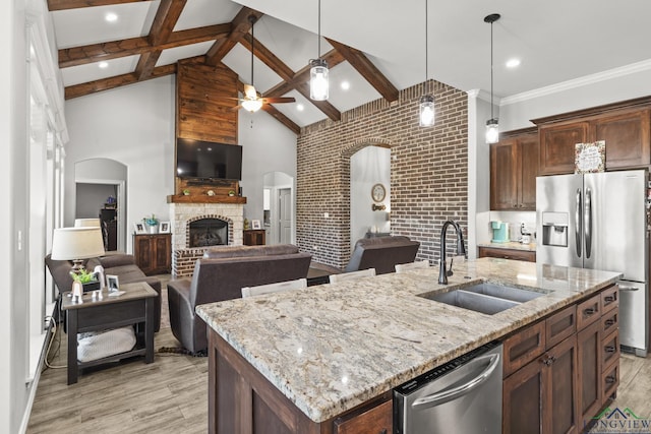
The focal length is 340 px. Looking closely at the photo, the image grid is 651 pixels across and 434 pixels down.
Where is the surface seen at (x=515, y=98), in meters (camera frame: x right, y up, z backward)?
(2.51, 1.57, -4.49)

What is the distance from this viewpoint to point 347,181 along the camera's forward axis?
24.0ft

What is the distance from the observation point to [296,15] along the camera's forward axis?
273 centimetres

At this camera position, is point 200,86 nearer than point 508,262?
No

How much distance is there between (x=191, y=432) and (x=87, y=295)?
5.09ft

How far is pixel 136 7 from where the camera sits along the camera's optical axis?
4.02 metres

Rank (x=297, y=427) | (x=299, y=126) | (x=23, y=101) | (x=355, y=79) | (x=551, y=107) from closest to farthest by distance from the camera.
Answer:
(x=297, y=427) < (x=23, y=101) < (x=551, y=107) < (x=355, y=79) < (x=299, y=126)

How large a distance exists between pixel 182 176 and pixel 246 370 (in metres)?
6.40

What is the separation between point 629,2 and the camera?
2.47 meters

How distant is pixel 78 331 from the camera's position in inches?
102

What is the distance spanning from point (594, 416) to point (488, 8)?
2854 millimetres

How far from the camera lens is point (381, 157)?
27.7ft

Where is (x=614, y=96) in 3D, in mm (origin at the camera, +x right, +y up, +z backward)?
(3119, 1305, -3660)

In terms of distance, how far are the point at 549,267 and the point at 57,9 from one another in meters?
4.90

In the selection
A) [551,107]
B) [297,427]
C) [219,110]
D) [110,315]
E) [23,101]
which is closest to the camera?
[297,427]

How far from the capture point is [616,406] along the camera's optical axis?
89.8 inches

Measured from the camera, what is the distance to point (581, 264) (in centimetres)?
334

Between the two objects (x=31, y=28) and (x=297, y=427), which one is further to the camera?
(x=31, y=28)

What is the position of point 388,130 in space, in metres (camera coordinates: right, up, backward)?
(1.11, 1.54, -6.05)

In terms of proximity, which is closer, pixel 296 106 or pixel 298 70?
pixel 298 70

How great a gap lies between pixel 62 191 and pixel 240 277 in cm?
474

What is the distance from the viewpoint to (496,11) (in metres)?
2.63

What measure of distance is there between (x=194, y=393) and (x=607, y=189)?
3.97 metres
